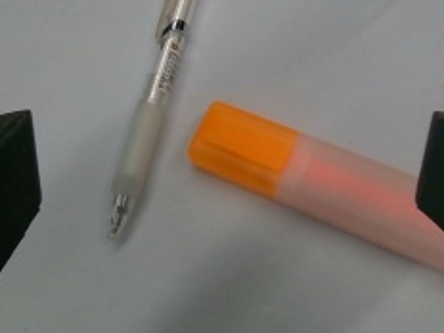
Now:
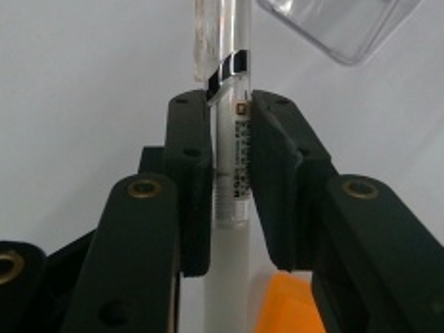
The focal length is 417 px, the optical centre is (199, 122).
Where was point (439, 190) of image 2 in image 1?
[378, 59]
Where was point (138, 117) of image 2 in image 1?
out of view
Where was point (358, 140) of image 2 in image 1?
[310, 18]
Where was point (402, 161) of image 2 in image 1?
[348, 36]
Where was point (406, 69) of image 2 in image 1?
out of view
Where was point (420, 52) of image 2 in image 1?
out of view
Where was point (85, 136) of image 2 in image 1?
[72, 10]
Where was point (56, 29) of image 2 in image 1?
out of view
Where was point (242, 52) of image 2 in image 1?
moved
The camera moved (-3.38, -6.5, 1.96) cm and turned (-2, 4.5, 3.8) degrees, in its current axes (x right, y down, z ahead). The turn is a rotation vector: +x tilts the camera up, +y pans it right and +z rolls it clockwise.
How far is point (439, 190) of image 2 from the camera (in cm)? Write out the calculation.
Same point in image 1: (378, 59)
Lens distortion: small
Without the rotation = (378, 59) rotated by (2, -4.5, -3.8) degrees = (337, 36)
Shift in y = 36 - 190 = -154 px
Pixels from centre = 36 - 122 = -86 px
Depth = (focal length × move down - pixels from centre × move ahead) / shift = (417 × (-6.5) - (-86) × 1.96) / (-154) = (-2710.5 - (-168.56)) / (-154) = -2541.94 / (-154) = 16.5 cm
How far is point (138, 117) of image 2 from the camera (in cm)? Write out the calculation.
Same point in image 1: out of view, so can't triangulate
Estimated depth ≈ 18.3 cm
